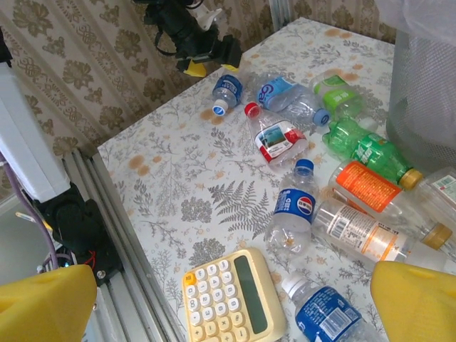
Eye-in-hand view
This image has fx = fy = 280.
1. If this photo were mirrored horizontally, would the yellow calculator appear to the left or right of the green bottle at pixel (353,142)? Return JSON.
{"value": "right"}
2. Suppose the green bottle at pixel (353,142) was accidentally set down in the yellow calculator's spot. To return it, should it go left or right in this view? Return JSON.
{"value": "right"}
